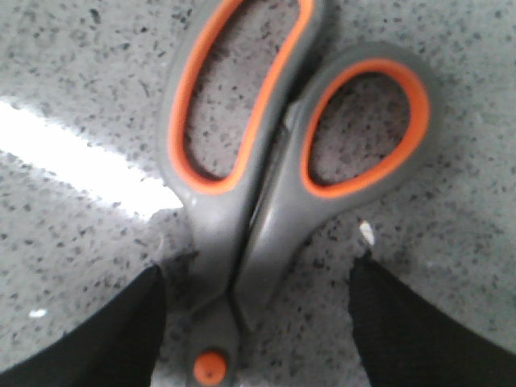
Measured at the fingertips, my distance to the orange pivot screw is 3.0 cm.
